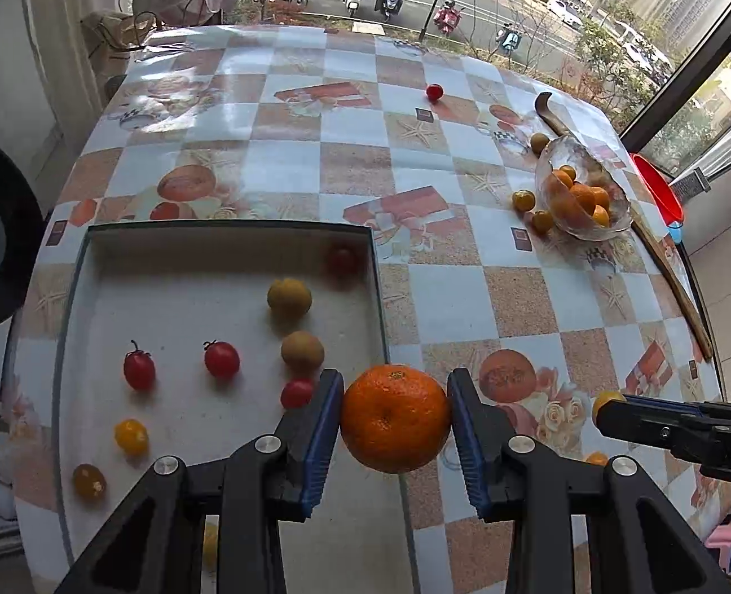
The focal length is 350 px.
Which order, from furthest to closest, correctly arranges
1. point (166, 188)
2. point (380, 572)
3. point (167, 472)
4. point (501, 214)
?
point (501, 214) > point (166, 188) > point (380, 572) > point (167, 472)

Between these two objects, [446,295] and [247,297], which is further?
[446,295]

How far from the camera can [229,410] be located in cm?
19.3

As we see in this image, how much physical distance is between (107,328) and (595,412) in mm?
308

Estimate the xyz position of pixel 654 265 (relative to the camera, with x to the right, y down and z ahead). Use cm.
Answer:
(38.4, -4.0, 34.6)

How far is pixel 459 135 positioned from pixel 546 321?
222 millimetres

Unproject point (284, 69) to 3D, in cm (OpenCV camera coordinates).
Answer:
(-10.2, -26.6, 34.0)

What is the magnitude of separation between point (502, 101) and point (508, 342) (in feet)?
1.162

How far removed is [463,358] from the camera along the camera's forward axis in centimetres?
24.2

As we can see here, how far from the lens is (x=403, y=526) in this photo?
0.162 meters

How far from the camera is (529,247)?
0.300 m

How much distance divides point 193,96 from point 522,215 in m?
0.371

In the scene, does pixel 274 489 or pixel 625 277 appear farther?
pixel 625 277

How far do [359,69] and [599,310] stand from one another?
0.392 metres

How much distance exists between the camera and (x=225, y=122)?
0.289 meters

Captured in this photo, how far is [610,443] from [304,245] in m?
0.307

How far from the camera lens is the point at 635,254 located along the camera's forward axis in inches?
13.44

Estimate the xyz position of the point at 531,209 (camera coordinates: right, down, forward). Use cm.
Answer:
(16.4, -8.8, 31.0)

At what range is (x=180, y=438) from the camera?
178mm

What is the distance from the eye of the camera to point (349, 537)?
0.575 ft

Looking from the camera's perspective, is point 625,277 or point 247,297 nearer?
point 247,297

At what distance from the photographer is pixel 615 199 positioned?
321 millimetres

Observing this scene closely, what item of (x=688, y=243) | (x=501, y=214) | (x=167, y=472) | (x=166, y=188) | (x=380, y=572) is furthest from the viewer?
(x=688, y=243)
